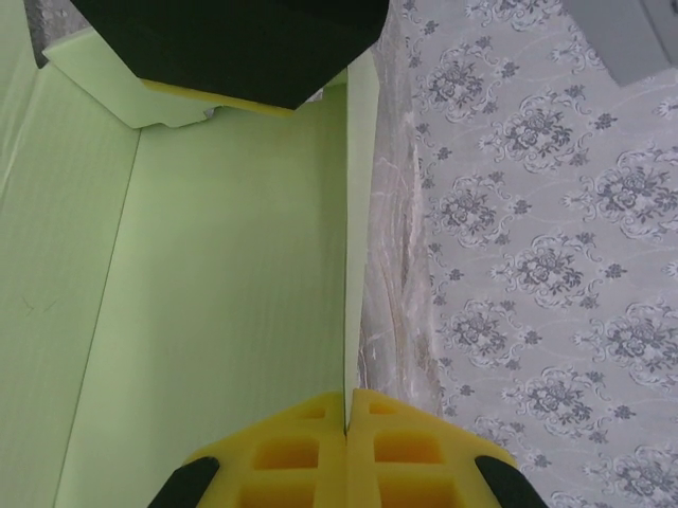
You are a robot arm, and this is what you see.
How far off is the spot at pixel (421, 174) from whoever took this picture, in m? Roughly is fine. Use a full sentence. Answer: Relative to the camera, the spot at pixel (421, 174) sits at a depth of 0.40 m.
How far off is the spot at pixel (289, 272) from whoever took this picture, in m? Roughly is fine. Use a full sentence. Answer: Relative to the camera, the spot at pixel (289, 272) sits at a depth of 0.14 m.
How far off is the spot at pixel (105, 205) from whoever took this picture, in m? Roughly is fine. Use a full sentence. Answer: Relative to the camera, the spot at pixel (105, 205) sits at a depth of 0.16 m.
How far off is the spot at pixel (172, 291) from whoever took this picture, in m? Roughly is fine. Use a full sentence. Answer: Relative to the camera, the spot at pixel (172, 291) sits at a depth of 0.15 m.
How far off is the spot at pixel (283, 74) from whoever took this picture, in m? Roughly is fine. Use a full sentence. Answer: Relative to the camera, the spot at pixel (283, 74) sits at a depth of 0.09 m.
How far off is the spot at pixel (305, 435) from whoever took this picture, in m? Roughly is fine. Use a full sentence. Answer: Relative to the camera, the spot at pixel (305, 435) sits at a depth of 0.07 m.
